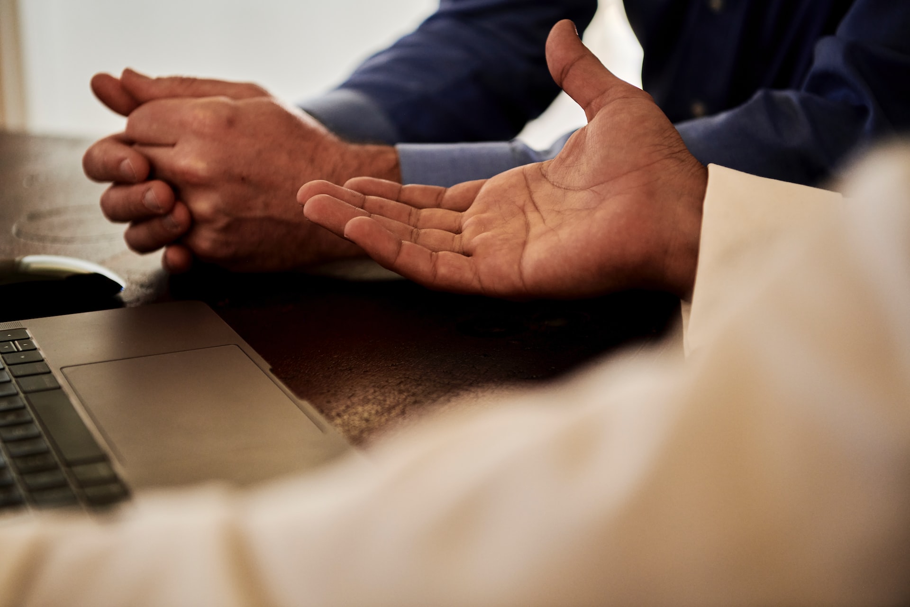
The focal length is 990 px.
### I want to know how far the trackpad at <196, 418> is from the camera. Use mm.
Approx. 426 mm

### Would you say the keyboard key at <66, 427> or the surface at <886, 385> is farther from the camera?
The keyboard key at <66, 427>

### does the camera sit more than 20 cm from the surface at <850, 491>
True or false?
True

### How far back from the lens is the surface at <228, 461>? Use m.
Approx. 0.399 m

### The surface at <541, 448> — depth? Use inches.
Approx. 13.2 in

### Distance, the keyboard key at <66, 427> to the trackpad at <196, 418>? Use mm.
Approx. 53 mm

